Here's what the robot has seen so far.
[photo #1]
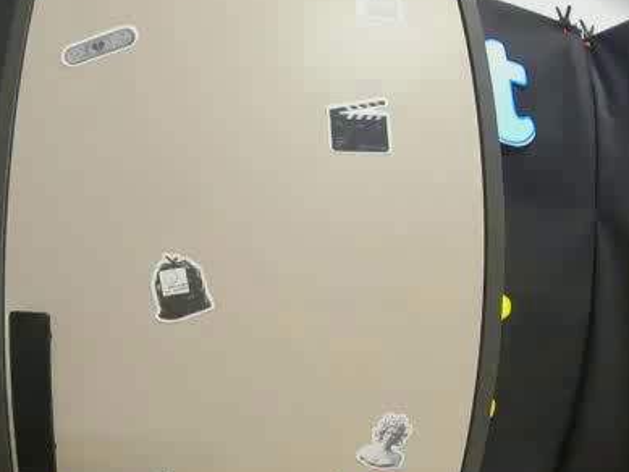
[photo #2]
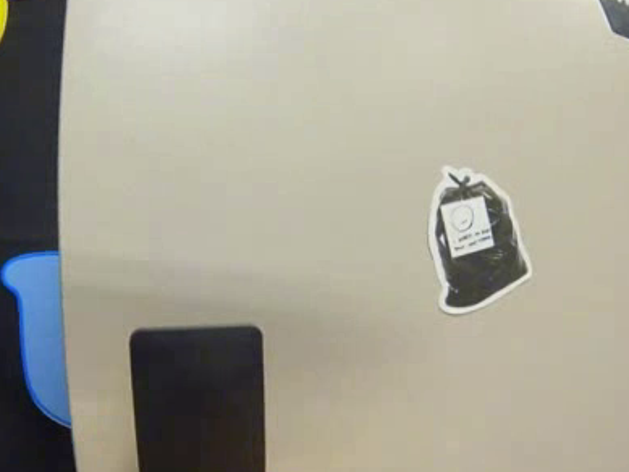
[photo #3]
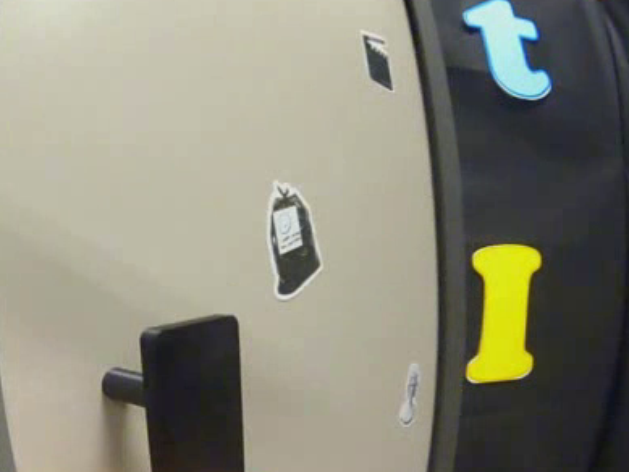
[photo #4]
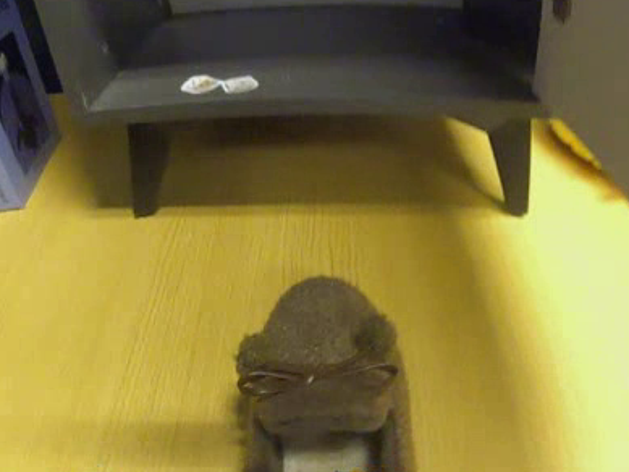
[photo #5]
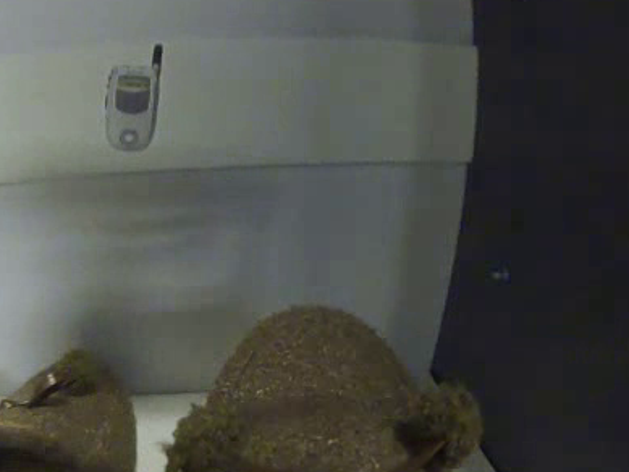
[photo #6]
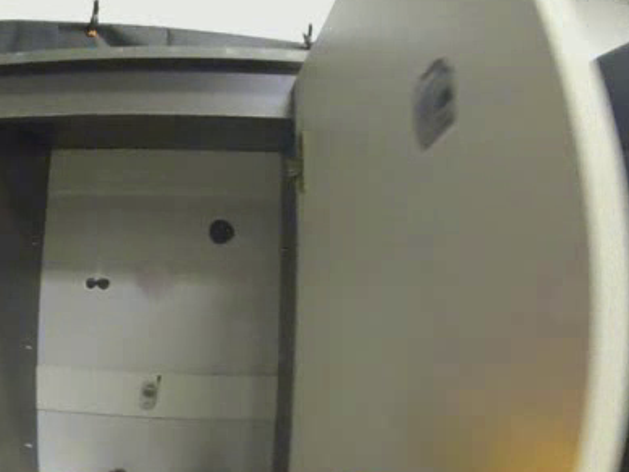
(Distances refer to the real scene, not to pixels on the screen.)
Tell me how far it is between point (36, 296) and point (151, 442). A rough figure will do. Around 29 centimetres, point to point.
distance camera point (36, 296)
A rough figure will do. About 65 centimetres from the camera.
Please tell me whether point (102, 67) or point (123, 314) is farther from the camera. Point (123, 314) lies farther out.
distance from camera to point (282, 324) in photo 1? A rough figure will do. Approximately 36 centimetres.
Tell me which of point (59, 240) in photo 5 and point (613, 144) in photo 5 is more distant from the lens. It's point (59, 240) in photo 5.
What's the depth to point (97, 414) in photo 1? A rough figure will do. Looks like 33 centimetres.
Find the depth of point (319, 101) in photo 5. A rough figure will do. It's roughly 25 centimetres from the lens.
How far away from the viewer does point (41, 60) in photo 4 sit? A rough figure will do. The depth is 60 centimetres.
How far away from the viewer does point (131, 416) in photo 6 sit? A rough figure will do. Approximately 67 centimetres.
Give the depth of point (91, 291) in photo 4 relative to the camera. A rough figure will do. Roughly 39 centimetres from the viewpoint.
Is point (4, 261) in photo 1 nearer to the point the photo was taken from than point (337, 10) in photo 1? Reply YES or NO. YES
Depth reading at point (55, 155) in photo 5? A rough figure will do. Around 23 centimetres.
